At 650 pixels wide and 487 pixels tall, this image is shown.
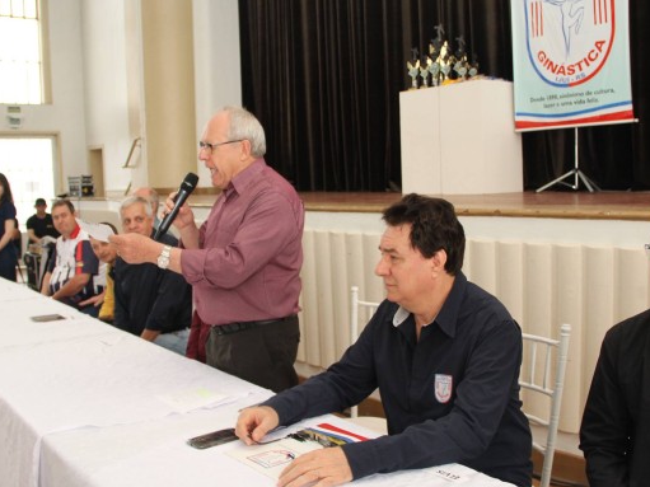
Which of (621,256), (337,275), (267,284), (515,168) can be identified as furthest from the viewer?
(515,168)

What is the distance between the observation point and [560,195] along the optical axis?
14.8 ft

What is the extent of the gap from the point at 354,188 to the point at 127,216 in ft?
12.8

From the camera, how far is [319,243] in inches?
170

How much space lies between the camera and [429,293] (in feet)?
5.29

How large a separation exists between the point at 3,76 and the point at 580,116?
9827 mm

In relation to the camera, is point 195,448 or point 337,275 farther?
point 337,275

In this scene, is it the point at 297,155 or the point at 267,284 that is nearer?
the point at 267,284

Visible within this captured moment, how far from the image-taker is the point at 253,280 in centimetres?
232

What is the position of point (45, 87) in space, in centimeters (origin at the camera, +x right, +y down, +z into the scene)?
(-448, -251, 1200)

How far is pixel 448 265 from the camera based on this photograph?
163 cm

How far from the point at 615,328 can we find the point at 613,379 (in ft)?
0.38

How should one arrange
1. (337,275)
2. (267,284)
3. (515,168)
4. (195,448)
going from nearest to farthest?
(195,448), (267,284), (337,275), (515,168)

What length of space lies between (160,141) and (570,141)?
158 inches

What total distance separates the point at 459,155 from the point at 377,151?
2.18m

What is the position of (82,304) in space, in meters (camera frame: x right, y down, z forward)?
(-1.46, 0.37, 4.47)

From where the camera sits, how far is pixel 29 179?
472 inches

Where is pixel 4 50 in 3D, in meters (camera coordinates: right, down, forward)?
(-5.00, -3.02, 11.70)

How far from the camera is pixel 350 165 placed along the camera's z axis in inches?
285

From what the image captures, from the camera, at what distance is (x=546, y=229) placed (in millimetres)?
3070

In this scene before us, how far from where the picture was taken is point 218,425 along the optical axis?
168 centimetres

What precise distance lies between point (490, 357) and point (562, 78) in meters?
3.69

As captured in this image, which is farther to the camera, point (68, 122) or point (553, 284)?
point (68, 122)
